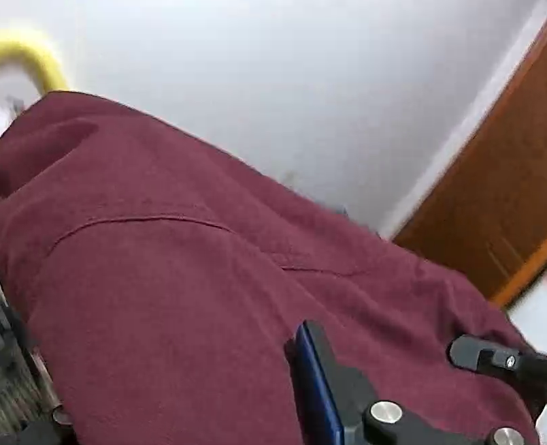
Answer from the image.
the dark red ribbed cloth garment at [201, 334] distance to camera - 0.1 meters
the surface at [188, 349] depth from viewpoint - 0.1 meters
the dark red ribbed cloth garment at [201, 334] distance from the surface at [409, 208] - 2.4 meters
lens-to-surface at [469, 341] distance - 0.2 meters
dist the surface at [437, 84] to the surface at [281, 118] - 0.8 meters
